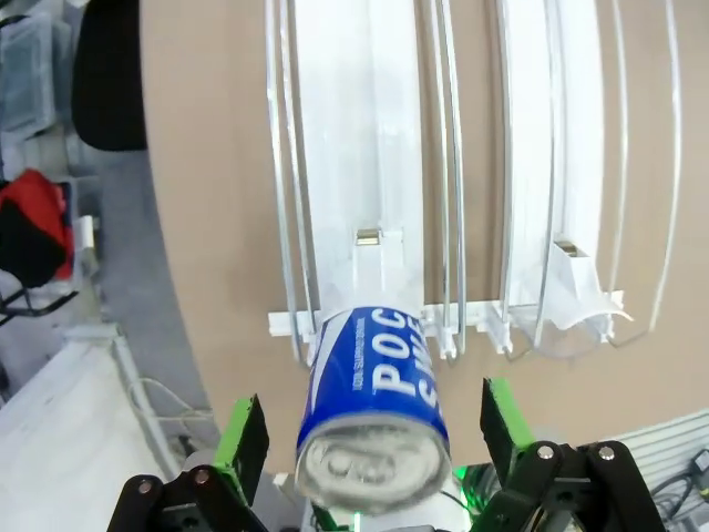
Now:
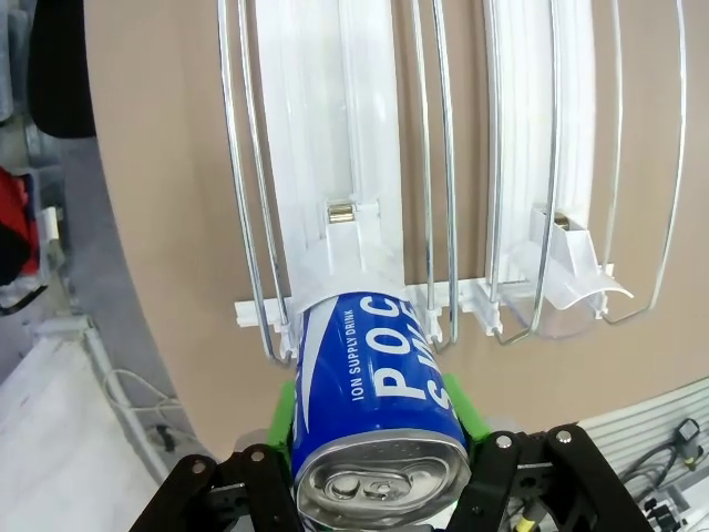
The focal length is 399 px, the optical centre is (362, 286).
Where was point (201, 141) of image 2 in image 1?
[245, 166]
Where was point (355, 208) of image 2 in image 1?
[381, 234]
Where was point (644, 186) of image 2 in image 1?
[651, 217]
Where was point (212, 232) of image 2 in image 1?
[251, 248]
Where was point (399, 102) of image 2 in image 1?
[423, 138]
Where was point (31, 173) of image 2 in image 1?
[70, 181]
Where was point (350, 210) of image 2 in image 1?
[376, 235]
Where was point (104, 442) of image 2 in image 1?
[125, 448]
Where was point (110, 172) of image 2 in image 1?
[161, 188]
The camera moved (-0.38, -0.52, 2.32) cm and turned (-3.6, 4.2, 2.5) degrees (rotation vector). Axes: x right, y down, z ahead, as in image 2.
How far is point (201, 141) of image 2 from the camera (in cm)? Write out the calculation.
In image 1: (245, 166)
Lens distortion: too large to triangulate
Depth by eye ≈ 18.8 cm
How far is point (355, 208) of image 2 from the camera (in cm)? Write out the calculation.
In image 1: (381, 234)
Lens distortion: small
Without the rotation = (381, 234) rotated by (3.6, -4.2, -2.5) degrees = (349, 208)
Parallax in x = 349 - 355 = -6 px, too small to triangulate
Depth by eye ≈ 20.2 cm
